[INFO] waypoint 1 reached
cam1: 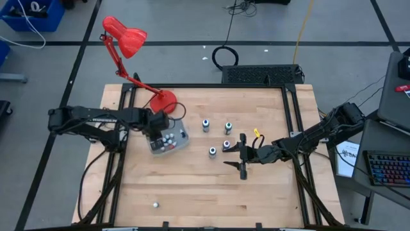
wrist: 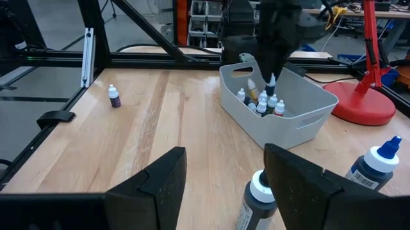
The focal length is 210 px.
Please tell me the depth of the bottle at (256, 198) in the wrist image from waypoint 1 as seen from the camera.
Its depth is about 7.5 inches.
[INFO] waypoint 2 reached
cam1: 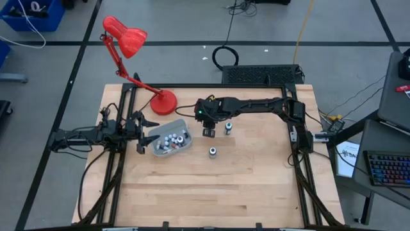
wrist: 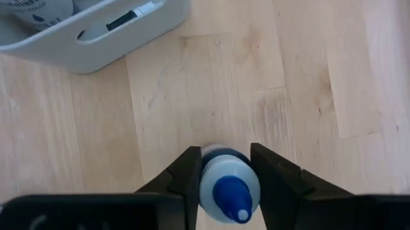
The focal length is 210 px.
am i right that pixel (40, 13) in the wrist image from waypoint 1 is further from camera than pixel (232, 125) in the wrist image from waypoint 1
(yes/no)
yes
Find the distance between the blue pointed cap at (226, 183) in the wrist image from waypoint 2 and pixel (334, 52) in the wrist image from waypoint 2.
approx 7.5 inches
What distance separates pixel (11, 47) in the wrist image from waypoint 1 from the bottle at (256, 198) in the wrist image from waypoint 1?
Just about 28.2 inches.
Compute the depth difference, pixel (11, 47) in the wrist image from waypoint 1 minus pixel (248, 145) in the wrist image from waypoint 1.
About 7.3 inches further away.
